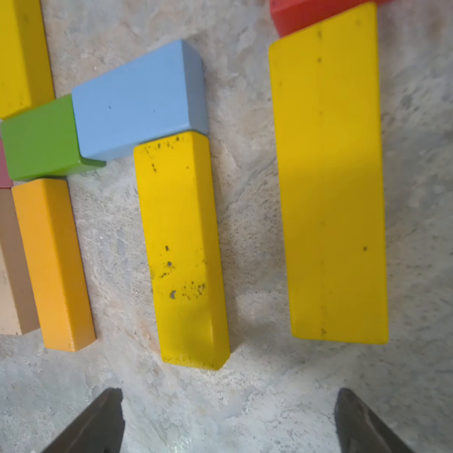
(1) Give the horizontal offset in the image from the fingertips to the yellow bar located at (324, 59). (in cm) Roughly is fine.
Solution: 3 centimetres to the right
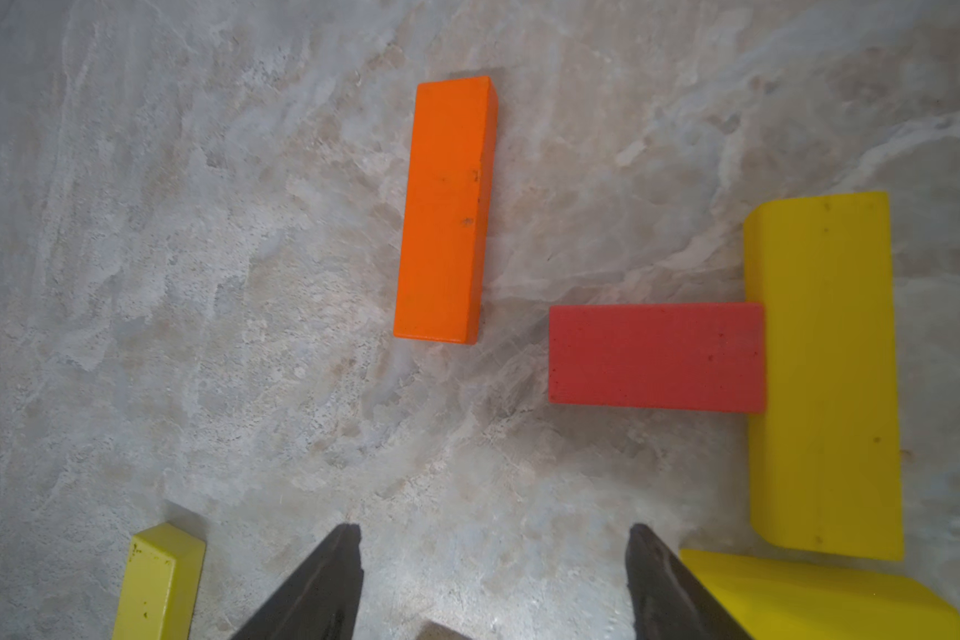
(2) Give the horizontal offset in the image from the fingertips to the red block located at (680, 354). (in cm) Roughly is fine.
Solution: 6 centimetres to the right
